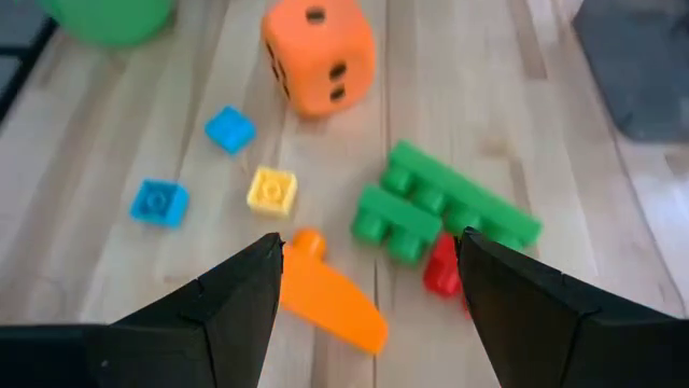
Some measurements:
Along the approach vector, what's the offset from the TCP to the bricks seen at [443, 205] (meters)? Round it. 0.15 m
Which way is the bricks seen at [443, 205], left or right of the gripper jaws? Right
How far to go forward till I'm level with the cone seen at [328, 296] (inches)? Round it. 4 in
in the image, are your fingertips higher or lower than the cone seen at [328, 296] Higher
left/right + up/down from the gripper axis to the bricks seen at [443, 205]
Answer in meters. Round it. 0.07 m right / 0.05 m down
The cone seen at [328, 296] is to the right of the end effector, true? No
